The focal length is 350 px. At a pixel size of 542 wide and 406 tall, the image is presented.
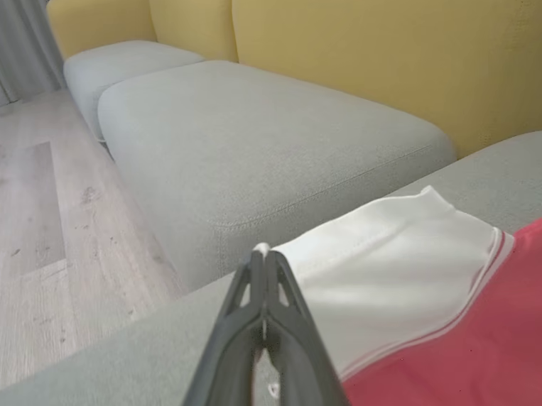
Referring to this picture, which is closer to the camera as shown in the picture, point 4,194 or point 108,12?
point 4,194

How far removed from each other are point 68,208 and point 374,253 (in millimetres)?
1366

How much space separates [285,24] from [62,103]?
2.161 m

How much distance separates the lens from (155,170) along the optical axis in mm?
689

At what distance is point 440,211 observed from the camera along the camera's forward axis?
171 millimetres

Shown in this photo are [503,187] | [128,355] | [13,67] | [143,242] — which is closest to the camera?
[128,355]

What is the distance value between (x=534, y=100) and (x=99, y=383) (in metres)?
0.850

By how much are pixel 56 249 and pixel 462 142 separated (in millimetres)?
1150

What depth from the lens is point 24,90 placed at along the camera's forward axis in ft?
9.435

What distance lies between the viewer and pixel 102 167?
1.543m

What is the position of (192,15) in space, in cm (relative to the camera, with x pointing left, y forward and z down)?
(38.1, 172.6, -90.3)

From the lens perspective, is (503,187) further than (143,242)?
No

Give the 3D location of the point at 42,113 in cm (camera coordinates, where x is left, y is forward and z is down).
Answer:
(162.1, 244.2, -63.9)

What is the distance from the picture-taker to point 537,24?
1.972 ft

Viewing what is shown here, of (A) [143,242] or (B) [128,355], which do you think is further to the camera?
(A) [143,242]

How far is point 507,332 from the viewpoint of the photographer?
240 mm

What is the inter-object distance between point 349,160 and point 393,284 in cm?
46.9

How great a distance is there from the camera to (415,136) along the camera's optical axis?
66.7cm

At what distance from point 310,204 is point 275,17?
0.873 meters

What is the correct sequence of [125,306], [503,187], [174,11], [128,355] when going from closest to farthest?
1. [128,355]
2. [503,187]
3. [125,306]
4. [174,11]

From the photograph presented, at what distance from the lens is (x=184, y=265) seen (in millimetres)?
580

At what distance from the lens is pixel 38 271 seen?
38.08 inches

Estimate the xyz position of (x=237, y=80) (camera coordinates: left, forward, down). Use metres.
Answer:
(0.099, 1.052, -0.360)
